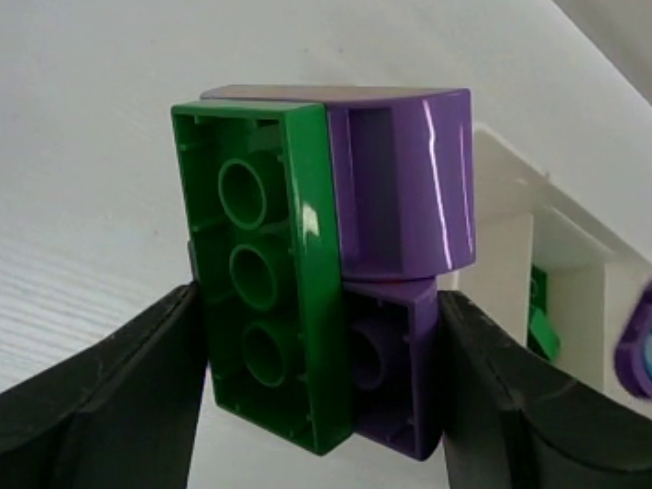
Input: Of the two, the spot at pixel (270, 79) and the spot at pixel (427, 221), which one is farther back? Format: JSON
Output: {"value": "spot at pixel (270, 79)"}
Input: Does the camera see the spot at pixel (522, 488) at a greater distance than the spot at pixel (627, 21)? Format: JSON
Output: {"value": false}
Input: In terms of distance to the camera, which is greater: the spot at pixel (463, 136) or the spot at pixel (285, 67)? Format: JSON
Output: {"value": "spot at pixel (285, 67)"}
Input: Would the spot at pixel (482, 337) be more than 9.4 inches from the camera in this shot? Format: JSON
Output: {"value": false}
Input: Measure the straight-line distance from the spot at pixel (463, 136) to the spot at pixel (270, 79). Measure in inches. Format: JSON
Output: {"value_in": 11.3}
